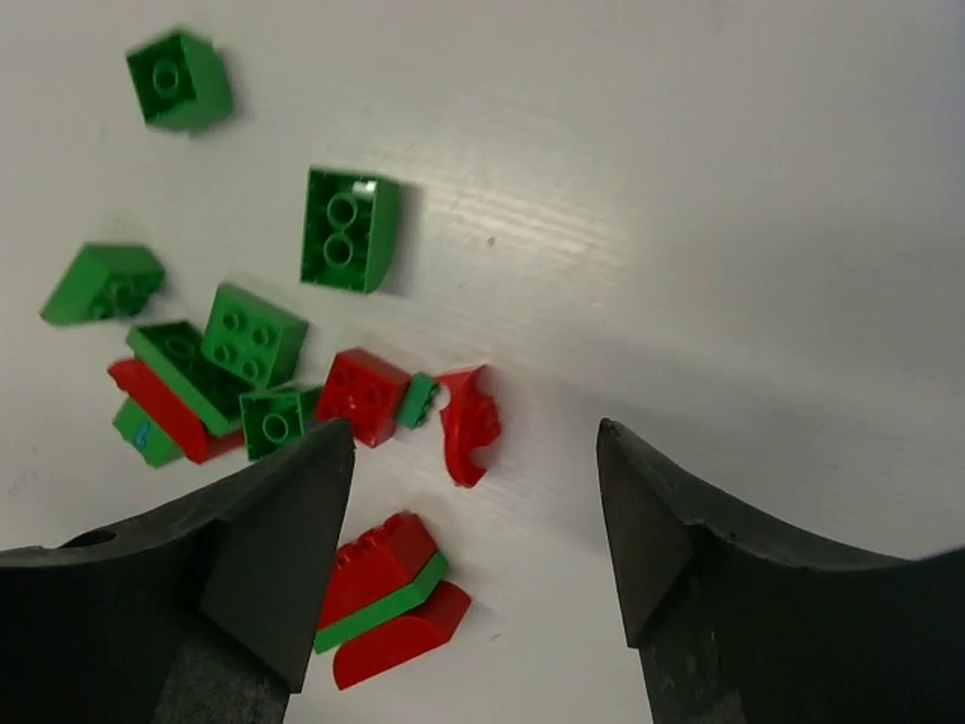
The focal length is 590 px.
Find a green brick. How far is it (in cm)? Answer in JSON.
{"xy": [169, 347], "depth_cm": 27.0}
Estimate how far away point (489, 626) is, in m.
0.272
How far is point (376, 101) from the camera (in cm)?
24.7
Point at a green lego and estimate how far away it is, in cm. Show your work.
Location: (353, 207)
Edge pixels: (342, 289), (356, 173)
Size in pixels = sqrt((356 - 342)^2 + (289 - 173)^2) = 117 px
Physical size: about 4.6 cm
Depth = focal length * physical size / size in pixels = 590 * 4.6 / 117 = 23.2 cm
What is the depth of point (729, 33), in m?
0.209
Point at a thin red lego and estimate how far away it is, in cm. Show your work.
Location: (131, 376)
Edge pixels: (108, 370), (226, 452)
Size in pixels = sqrt((226 - 108)^2 + (452 - 370)^2) = 144 px
Physical size: about 6.4 cm
Depth = focal length * physical size / size in pixels = 590 * 6.4 / 144 = 26.2 cm
